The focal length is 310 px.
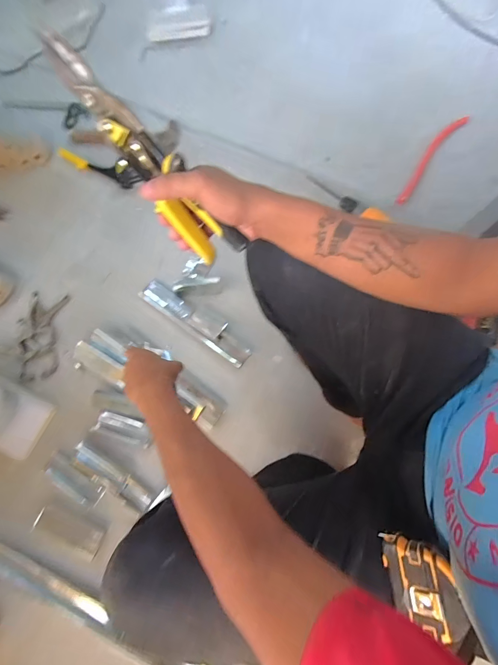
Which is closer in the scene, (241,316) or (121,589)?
(121,589)

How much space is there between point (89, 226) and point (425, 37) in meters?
1.197

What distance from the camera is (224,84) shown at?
3.352 feet

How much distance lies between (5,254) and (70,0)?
3.055ft

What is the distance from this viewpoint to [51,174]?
0.776 metres

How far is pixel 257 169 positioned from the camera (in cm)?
81.5

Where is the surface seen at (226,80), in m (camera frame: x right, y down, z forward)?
(-0.076, -0.844, 1.017)

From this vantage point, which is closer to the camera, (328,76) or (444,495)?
(444,495)

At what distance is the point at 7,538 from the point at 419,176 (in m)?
1.312

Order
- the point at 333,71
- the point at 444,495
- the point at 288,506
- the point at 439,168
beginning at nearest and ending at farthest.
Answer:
the point at 444,495, the point at 288,506, the point at 439,168, the point at 333,71

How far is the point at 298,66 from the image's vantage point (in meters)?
1.004

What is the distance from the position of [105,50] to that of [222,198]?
1.084 meters

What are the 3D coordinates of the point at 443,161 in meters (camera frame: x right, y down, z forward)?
(0.544, -0.479, 0.852)

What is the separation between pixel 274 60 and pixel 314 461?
122.7 centimetres

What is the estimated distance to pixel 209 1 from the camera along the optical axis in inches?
36.99

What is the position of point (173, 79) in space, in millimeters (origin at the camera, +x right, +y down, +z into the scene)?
(-252, -844, 1012)

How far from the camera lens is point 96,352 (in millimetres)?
692

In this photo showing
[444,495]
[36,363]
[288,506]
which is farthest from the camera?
[36,363]

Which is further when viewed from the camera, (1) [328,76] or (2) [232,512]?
(1) [328,76]

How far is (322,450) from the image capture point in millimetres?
668

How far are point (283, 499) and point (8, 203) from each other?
1.008 meters

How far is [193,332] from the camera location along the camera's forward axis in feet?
2.396

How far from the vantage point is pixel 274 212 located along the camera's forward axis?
1.023 feet
